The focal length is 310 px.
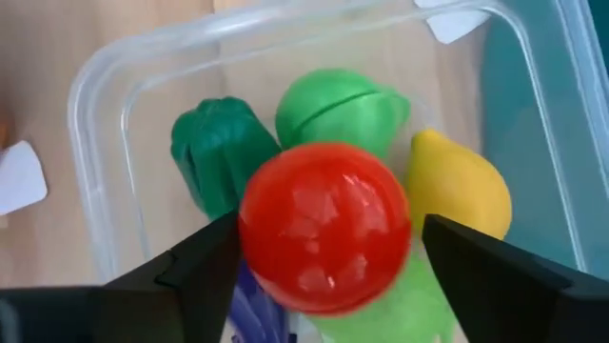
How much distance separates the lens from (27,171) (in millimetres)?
174

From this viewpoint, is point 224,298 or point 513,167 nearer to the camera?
point 224,298

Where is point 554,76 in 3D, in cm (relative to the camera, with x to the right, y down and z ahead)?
(13.0, -5.0, 15.8)

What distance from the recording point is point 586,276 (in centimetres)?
6.5

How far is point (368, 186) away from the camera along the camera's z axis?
8.3 centimetres

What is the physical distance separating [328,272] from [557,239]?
147 millimetres

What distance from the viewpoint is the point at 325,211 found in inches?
3.19

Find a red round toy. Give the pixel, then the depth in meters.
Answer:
[324, 224], 0.081 meters

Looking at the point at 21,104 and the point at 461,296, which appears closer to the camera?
the point at 461,296

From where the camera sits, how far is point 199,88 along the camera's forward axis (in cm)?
17.0

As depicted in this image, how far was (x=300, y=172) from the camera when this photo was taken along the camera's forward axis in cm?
8.5

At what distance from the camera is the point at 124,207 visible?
0.563 ft

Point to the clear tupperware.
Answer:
(95, 105)

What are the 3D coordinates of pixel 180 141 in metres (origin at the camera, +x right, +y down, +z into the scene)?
(-0.046, -0.012, 0.116)

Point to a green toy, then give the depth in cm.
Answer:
(214, 152), 11.1 cm

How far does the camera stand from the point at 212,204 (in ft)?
0.384

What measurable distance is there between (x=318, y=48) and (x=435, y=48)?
2.46 inches

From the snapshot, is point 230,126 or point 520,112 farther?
point 520,112

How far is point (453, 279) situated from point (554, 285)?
0.032 metres

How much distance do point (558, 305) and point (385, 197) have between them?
4.1cm
